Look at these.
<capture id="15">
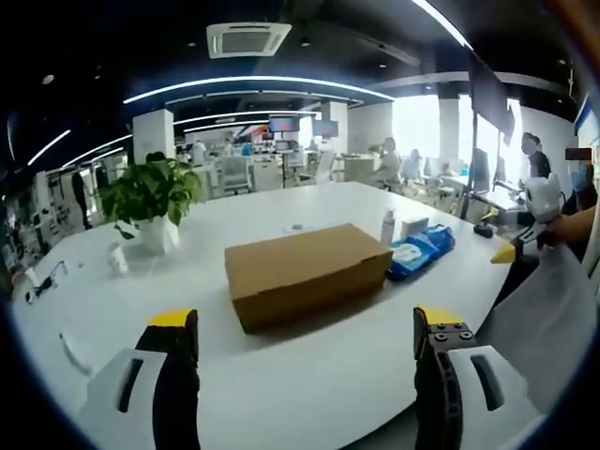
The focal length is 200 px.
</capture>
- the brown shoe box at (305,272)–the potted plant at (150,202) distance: 1.5 feet.
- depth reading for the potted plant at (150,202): 1.4 feet.
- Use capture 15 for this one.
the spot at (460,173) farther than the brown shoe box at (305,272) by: 9.5 feet.
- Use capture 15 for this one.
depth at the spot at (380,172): 11.5 feet.
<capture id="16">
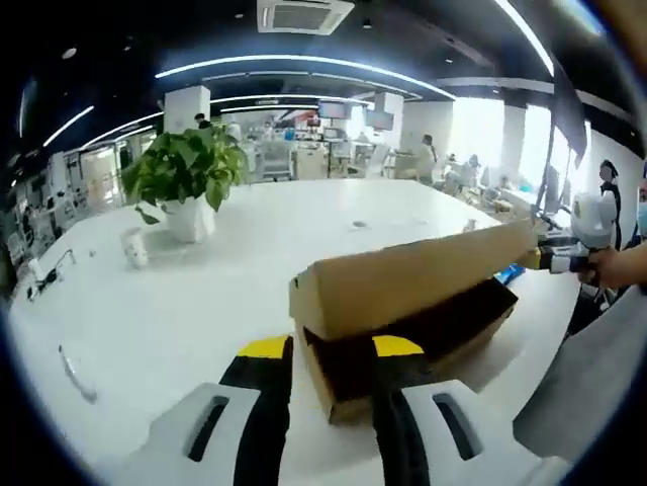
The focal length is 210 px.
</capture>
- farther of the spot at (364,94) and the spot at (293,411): The spot at (364,94).
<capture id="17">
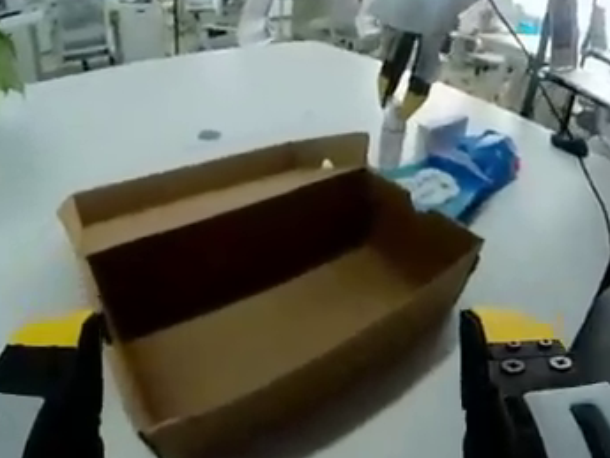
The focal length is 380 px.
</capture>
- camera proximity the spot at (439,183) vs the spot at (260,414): The spot at (260,414).
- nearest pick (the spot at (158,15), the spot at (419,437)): The spot at (419,437).
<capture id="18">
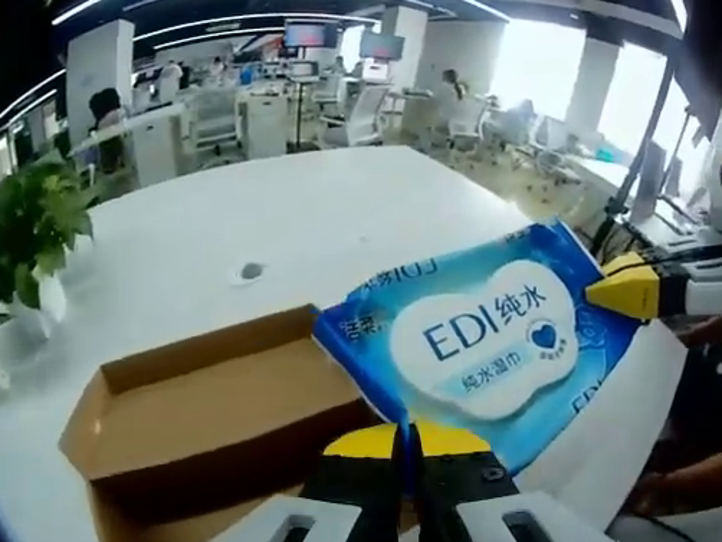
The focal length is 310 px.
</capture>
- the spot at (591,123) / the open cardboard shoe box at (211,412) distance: 16.7 feet.
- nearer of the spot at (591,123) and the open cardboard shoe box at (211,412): The open cardboard shoe box at (211,412).
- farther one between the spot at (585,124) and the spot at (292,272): The spot at (585,124).
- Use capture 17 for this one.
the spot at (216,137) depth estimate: 2.0 feet.
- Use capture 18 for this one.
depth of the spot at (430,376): 0.4 feet.
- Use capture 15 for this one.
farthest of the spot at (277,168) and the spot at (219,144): The spot at (219,144).
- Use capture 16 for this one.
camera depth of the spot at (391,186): 3.5 feet.
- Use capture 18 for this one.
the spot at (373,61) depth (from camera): 10.0 feet.
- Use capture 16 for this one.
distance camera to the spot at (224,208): 2.4 feet.
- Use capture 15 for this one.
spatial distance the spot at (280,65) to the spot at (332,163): 8.2 feet.
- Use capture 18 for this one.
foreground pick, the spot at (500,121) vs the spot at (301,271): The spot at (301,271).
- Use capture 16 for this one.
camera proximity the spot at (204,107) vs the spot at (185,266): The spot at (185,266).
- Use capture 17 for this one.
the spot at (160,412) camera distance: 0.8 feet.
